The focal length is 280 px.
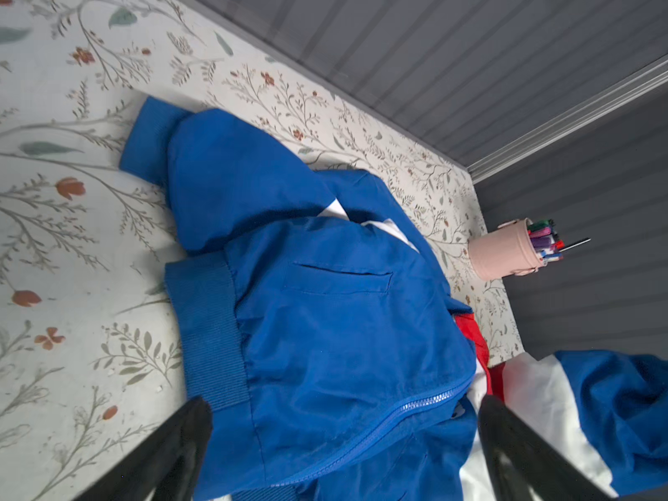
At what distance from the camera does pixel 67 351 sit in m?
0.178

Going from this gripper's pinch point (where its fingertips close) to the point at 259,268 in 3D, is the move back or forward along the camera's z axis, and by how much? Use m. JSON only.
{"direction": "forward", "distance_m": 0.124}

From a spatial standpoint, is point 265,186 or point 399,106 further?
point 399,106

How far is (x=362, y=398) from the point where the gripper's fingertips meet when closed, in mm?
170

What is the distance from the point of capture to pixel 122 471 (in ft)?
0.216

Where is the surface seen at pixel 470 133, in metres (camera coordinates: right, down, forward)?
(0.334, -0.267, 0.678)

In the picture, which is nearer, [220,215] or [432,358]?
[220,215]

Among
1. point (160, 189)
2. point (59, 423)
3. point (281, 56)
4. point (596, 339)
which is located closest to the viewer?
point (59, 423)

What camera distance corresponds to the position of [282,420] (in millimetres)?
206

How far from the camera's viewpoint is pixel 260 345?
0.701 feet

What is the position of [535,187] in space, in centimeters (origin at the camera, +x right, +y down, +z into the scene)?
(51.6, -15.0, 70.5)

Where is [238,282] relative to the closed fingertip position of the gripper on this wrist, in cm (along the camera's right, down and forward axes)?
(-7.5, -2.8, 12.0)

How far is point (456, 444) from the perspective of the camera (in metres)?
0.282

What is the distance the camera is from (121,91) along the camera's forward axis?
247 mm

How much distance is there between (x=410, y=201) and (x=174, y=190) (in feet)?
1.295

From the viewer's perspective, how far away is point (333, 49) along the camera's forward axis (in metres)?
0.440

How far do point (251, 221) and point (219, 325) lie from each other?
8.1 cm

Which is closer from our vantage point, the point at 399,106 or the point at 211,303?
the point at 211,303

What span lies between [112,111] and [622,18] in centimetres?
73.7

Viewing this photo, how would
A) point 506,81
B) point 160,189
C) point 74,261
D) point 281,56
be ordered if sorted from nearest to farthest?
point 74,261, point 160,189, point 281,56, point 506,81

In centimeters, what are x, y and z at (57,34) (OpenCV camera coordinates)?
(-22.0, -16.2, 22.9)

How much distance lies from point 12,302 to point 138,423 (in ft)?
0.330

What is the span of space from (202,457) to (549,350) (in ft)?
2.637

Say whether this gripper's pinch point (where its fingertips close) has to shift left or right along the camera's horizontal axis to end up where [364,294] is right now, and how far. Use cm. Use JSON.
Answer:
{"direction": "right", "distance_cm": 2.6}

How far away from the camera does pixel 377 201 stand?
1.150 feet

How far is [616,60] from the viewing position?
528 millimetres

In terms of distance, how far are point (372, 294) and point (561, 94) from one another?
2.179 ft
